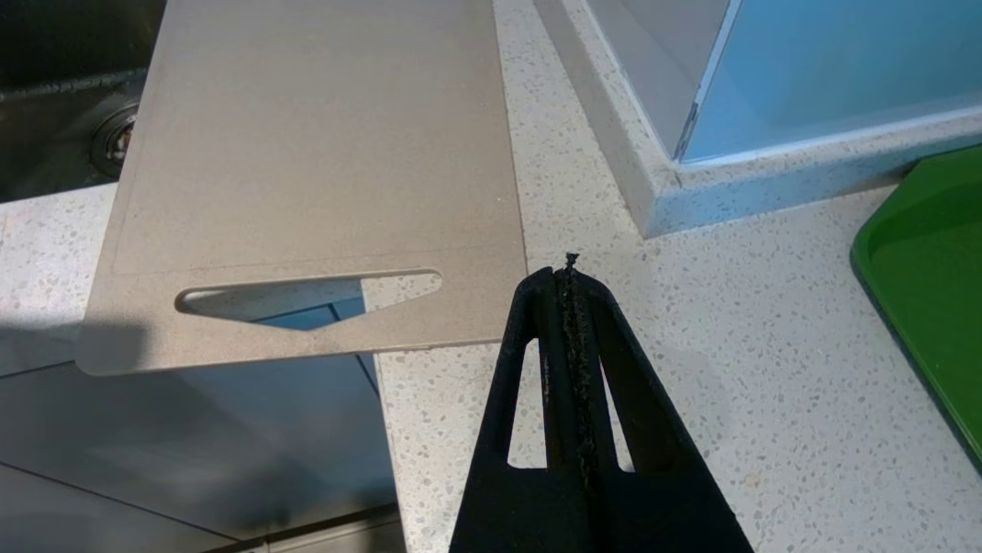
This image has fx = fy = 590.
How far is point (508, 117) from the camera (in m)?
0.398
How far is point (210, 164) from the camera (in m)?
0.376
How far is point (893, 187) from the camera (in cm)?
37.4
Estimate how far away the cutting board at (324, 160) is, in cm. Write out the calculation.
Actual span ≈ 24.7 cm
Opposite edges: (122, 178), (509, 145)
Apparent span = √((509 − 122)² + (178 − 145)²) = 388 px
Distance from the camera = focal length × actual span ÷ apparent span = 590 × 24.7 ÷ 388 = 37.6 cm
